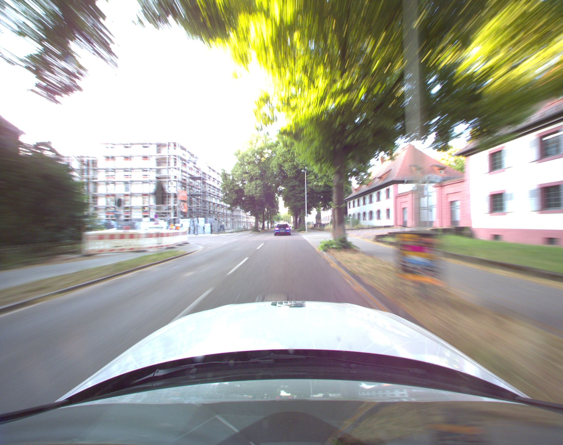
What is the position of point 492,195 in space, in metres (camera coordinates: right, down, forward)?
(15.16, -1.87, 15.46)

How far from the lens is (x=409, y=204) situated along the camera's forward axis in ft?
84.7

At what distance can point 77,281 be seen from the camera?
215 inches

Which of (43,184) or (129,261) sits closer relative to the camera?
(129,261)

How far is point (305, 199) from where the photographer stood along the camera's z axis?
33.3m

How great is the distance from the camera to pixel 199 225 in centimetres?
3485

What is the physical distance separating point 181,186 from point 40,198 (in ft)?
94.4

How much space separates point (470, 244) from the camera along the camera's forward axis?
1091cm

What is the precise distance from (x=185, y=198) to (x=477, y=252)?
1482 inches

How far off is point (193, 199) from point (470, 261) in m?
43.1

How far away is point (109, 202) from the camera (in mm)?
33545

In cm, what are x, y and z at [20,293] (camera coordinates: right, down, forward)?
(-569, 154, 453)

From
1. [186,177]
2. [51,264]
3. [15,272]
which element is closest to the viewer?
[15,272]

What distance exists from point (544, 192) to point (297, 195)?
24.8 metres

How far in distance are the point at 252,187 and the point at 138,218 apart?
16.3 m

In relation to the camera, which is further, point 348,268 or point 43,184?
point 43,184

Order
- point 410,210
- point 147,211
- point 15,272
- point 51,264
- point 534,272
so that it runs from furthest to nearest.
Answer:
point 147,211
point 410,210
point 51,264
point 15,272
point 534,272

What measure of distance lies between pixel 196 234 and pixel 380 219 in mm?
27954

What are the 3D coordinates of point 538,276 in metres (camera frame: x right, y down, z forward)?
(5.97, 1.27, 4.97)

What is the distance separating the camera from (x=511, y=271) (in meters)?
5.45

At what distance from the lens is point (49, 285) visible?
5.05 meters

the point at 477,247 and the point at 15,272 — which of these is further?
the point at 477,247

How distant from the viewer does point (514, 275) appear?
5.13 meters
